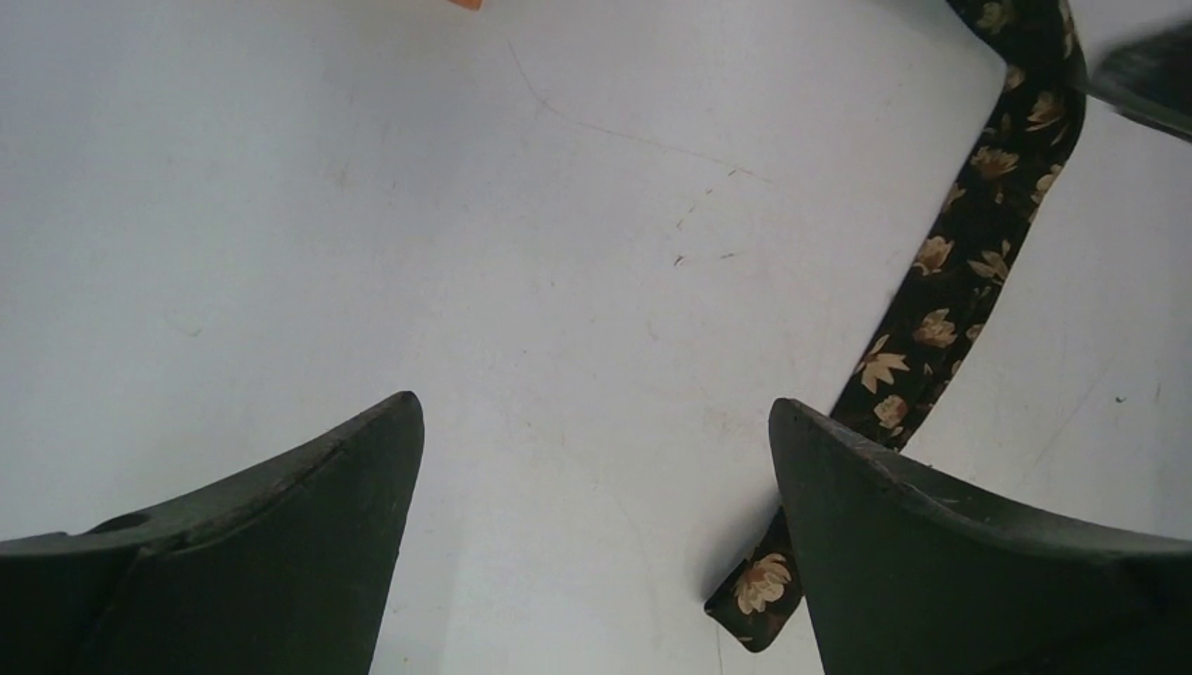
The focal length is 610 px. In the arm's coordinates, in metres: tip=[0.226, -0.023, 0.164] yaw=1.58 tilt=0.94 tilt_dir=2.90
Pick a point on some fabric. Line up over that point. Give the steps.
Fabric: at (945, 298)
Spot straight below the gripper: (490, 380)
Gap right in the image ≈ 0.284 m
Gap up in the image ≈ 0.046 m
Image right, in the arm's axes = (cos(yaw), sin(yaw)) = (cos(1.58), sin(1.58)) = (-0.009, 1.000)
Image up, in the arm's axes = (-sin(yaw), cos(yaw)) = (-1.000, -0.009)
Move = gap right × image right + gap up × image up = 0.284 × (-0.009, 1.000) + 0.046 × (-1.000, -0.009) = (-0.049, 0.284) m
New position = tip + move = (0.226, -0.023) + (-0.049, 0.284) = (0.177, 0.261) m
Length of the move = √((-0.049)² + 0.284²) = 0.288 m
Lined up to begin with (within 0.02 m)? 0.288 ≥ 0.02, so no
